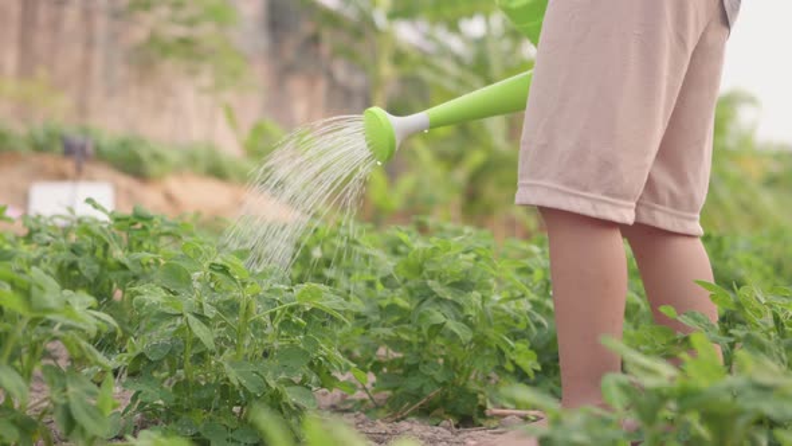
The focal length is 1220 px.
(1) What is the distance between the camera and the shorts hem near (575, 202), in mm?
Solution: 1746 millimetres
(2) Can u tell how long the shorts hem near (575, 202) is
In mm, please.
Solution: 172 millimetres
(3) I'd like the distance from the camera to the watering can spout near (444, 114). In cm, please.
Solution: 203.4 centimetres
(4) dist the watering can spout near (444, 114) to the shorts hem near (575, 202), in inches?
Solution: 14.5 inches
